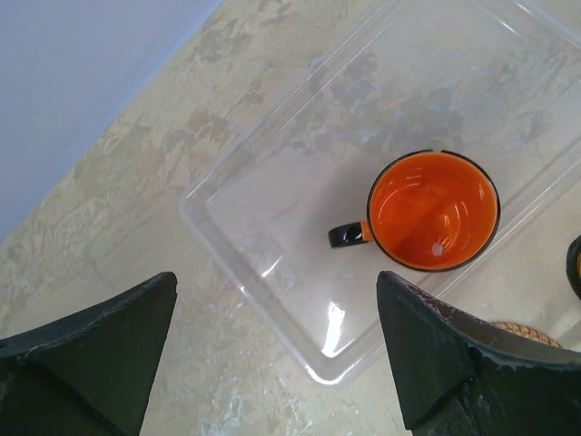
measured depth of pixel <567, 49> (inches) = 12.7
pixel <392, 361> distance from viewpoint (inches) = 4.9
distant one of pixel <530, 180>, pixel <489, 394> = pixel <530, 180>
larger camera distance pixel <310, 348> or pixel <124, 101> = pixel <124, 101>
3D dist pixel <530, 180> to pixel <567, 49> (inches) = 5.1
